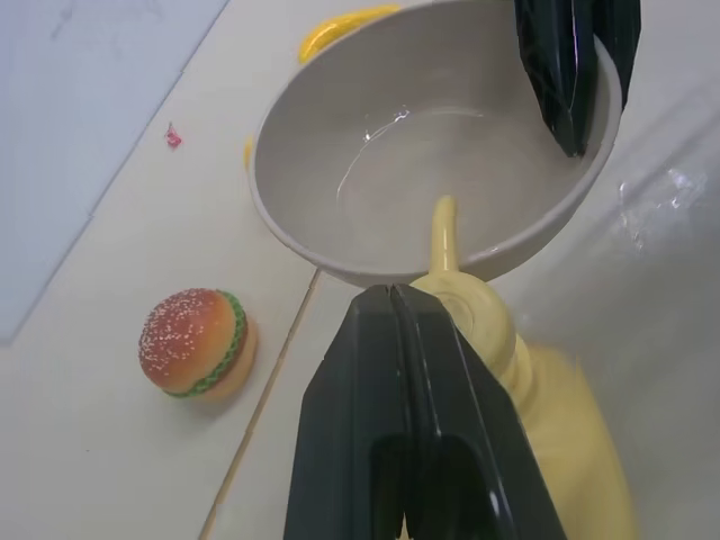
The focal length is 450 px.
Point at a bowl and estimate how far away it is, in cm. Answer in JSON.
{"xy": [416, 111], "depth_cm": 20.9}
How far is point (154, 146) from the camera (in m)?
0.59
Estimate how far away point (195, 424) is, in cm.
34.5
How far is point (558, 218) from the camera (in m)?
0.13
